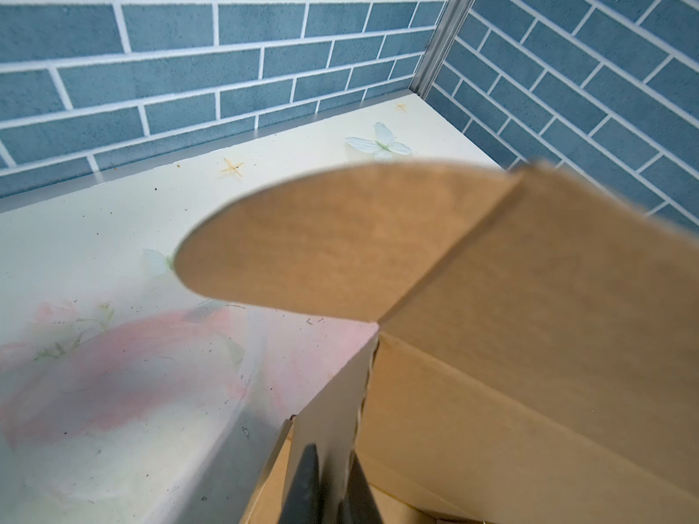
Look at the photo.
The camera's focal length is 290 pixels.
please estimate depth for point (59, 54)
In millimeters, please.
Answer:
around 242 mm
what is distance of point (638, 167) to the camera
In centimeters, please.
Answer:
around 53.8 cm
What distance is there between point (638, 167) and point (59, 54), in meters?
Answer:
around 0.774 m
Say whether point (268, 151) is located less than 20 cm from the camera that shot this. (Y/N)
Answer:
N
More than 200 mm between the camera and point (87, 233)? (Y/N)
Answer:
Y
